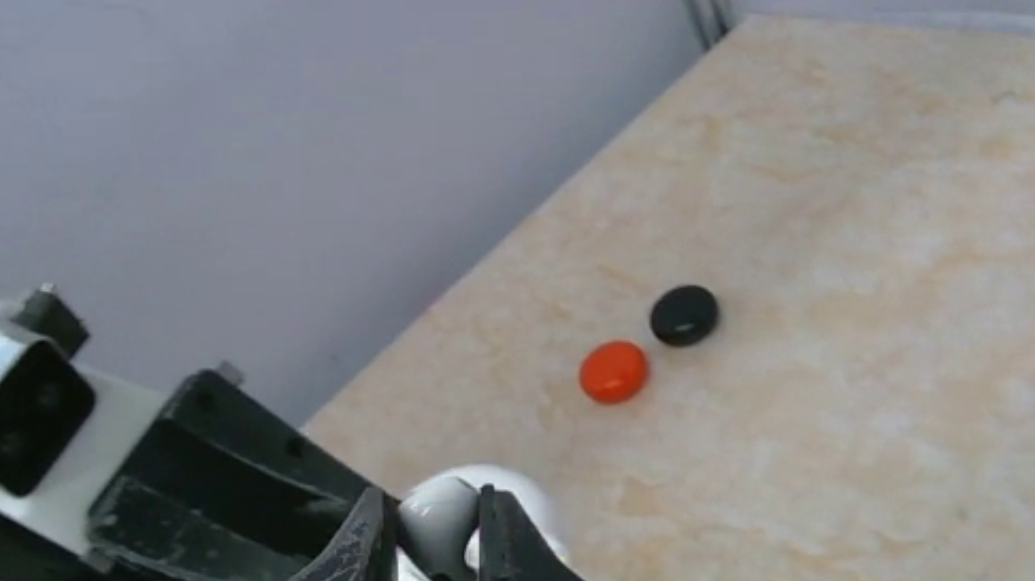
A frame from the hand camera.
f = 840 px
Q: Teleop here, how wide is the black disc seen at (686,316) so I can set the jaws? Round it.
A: approximately 5 centimeters
